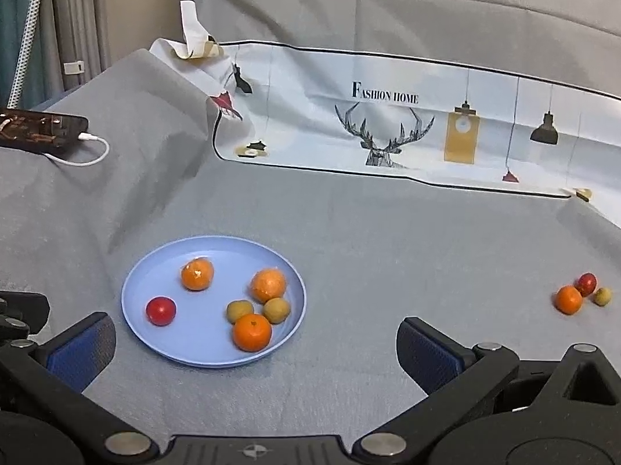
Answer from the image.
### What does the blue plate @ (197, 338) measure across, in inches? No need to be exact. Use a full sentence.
Width-wise, the blue plate @ (197, 338) comes in at 8 inches.

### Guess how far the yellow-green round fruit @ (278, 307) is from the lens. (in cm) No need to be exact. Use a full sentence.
The yellow-green round fruit @ (278, 307) has a depth from the camera of 46 centimetres.

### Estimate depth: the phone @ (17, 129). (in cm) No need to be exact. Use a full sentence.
The phone @ (17, 129) sits 46 centimetres from the camera.

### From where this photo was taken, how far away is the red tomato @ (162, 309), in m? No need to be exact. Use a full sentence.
The distance between the lens and the red tomato @ (162, 309) is 0.44 metres.

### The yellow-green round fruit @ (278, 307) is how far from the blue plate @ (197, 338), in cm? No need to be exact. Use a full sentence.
A straight line from the blue plate @ (197, 338) to the yellow-green round fruit @ (278, 307) would be 9 centimetres long.

